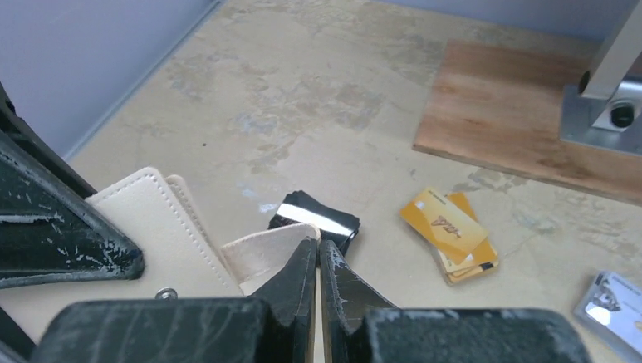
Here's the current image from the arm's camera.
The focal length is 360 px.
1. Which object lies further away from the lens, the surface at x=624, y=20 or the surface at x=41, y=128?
The surface at x=41, y=128
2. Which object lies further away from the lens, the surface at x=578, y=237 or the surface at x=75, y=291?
The surface at x=578, y=237
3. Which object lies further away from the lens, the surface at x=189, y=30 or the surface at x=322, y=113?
The surface at x=189, y=30
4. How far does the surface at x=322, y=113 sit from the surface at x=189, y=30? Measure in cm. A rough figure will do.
37 cm
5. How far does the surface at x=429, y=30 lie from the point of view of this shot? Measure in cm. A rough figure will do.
61 cm
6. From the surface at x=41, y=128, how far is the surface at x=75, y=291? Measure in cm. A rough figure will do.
54 cm
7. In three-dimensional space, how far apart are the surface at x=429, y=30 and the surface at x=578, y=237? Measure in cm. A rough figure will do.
40 cm
